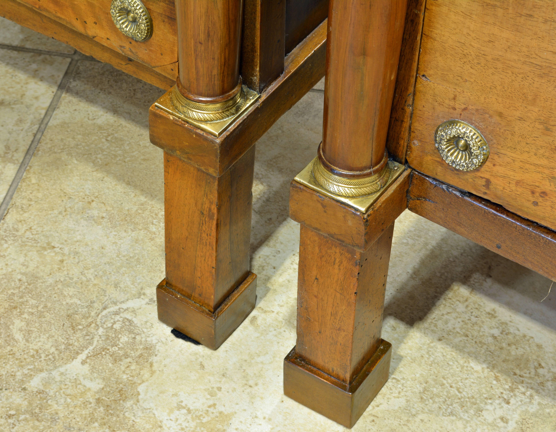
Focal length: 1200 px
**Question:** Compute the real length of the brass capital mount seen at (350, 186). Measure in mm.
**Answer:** 81 millimeters.

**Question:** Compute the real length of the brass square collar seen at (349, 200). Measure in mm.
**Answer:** 77 millimeters.

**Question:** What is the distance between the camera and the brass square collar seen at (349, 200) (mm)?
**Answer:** 978 millimeters.

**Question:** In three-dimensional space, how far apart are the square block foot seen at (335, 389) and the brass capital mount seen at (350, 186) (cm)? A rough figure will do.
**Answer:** 24 centimeters.

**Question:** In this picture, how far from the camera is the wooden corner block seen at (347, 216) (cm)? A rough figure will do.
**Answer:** 98 centimeters.

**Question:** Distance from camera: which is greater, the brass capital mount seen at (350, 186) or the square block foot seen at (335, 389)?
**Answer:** The square block foot.

